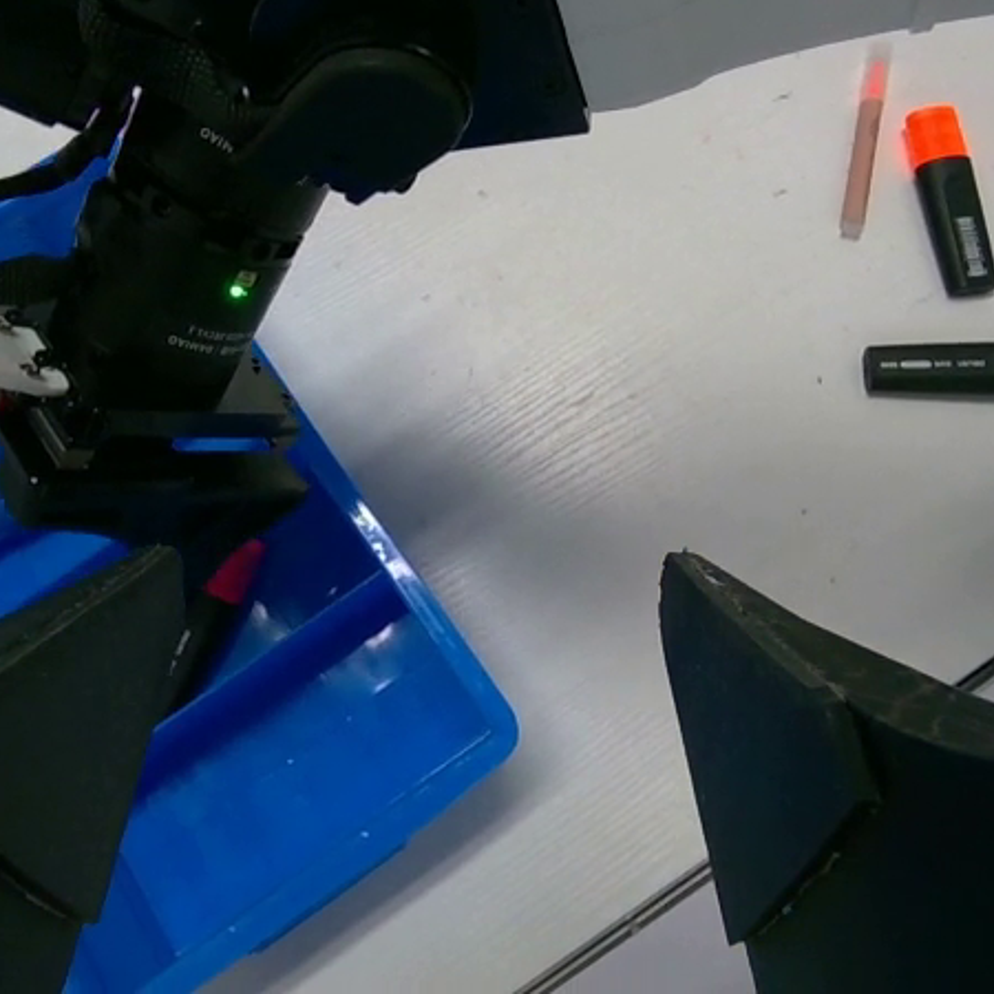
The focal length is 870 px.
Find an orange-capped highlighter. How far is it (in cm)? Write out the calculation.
Position in the image: (937, 144)
Endpoints: (924, 208), (980, 195)
Apparent size = √((980 − 924)² + (208 − 195)²) = 57 px
Real size ≈ 2.8 cm
Distance = focal length × real size ÷ apparent size = 870 × 2.8 ÷ 57 = 42.7 cm
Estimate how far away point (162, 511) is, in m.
0.275
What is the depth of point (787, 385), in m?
0.439
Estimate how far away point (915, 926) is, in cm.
6.8
